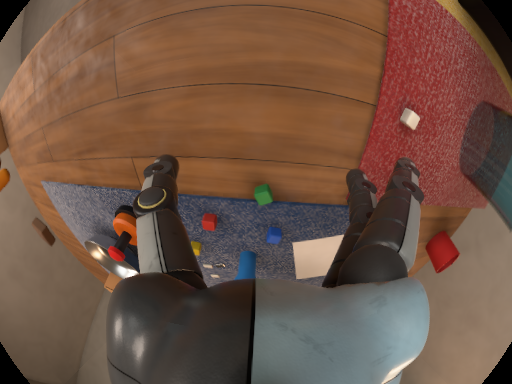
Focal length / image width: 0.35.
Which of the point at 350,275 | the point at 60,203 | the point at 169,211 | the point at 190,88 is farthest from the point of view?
the point at 60,203

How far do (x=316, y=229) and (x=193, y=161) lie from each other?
0.705 feet

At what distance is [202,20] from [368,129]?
0.224 metres

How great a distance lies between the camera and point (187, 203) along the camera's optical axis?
257mm

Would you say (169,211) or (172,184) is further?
(172,184)

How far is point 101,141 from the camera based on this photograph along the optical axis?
200mm

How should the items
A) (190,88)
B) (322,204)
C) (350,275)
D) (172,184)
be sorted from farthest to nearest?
1. (322,204)
2. (190,88)
3. (172,184)
4. (350,275)

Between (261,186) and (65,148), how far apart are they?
1.307 ft

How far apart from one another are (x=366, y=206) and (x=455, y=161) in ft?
0.994

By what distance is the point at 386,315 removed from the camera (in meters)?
0.025

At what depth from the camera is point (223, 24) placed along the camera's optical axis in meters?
0.120

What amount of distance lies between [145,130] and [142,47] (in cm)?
10.9

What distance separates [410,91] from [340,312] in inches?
9.78

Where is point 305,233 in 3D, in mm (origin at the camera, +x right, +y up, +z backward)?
(82, -69, -285)

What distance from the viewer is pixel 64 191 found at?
26.7 cm

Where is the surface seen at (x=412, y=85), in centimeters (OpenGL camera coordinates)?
(18.9, 12.9, -12.8)

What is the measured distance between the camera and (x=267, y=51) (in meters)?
0.138

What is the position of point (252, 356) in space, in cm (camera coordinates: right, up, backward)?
(-0.1, -2.4, -1.8)

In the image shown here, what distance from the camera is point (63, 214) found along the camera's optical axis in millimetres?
332

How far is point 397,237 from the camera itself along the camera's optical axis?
0.148 feet

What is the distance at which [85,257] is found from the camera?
0.544 m

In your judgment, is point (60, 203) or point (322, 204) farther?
point (60, 203)

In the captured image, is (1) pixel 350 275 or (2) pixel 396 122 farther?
(2) pixel 396 122
